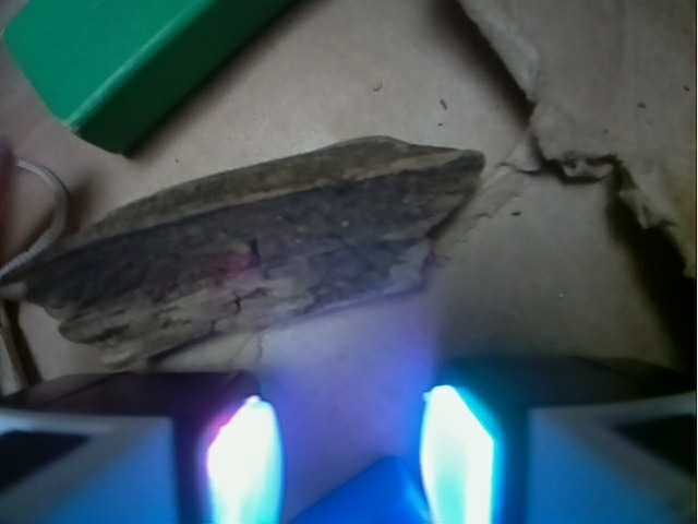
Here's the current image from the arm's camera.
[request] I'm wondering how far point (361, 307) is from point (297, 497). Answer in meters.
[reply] Approx. 0.036 meters.
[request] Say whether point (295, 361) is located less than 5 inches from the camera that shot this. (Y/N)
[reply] Y.
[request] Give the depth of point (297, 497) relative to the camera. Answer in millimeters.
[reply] Approx. 62 millimeters.
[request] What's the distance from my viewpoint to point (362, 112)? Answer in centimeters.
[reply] Approx. 6.4 centimeters.
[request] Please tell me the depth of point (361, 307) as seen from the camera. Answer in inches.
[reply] Approx. 2.5 inches.
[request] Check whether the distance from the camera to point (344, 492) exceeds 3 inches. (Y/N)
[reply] N.
